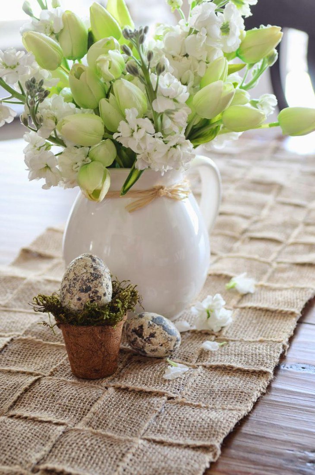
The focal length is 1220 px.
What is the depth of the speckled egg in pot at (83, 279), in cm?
65.5
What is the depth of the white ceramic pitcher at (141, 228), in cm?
70.2
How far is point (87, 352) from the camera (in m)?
0.67
